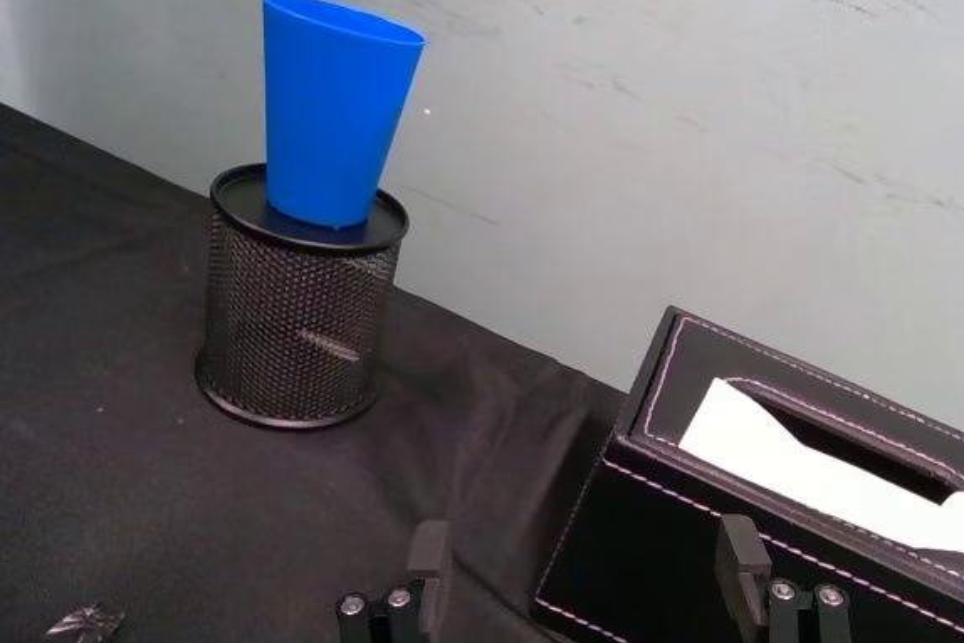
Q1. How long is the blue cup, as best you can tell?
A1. roughly 0.095 m

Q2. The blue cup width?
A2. roughly 0.050 m

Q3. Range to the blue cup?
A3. roughly 0.241 m

